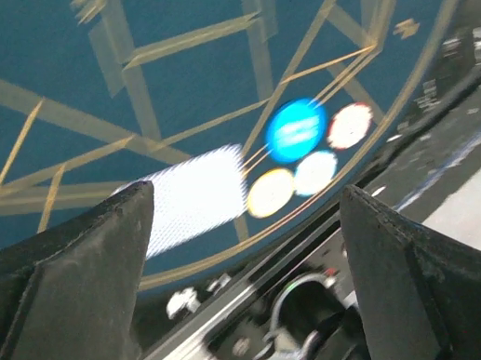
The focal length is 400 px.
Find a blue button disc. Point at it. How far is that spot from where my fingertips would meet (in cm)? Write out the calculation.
Where the fingertips would meet: pixel (244, 191), depth ≈ 14.9 cm
Blue button disc: pixel (295, 132), depth ≈ 31.8 cm
Forward = object depth - fingertip depth = 31.8 - 14.9 = 16.9 cm
Right of the fingertips ≈ 3.7 cm
Down from the fingertips ≈ -2.6 cm
Distance = sqrt(forward^2 + right^2 + down^2) = sqrt(16.9^2 + 3.7^2 + (-2.6)^2) = 17.5 cm
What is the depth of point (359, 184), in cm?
41.0
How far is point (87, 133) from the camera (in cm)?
24.2
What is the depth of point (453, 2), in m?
0.359
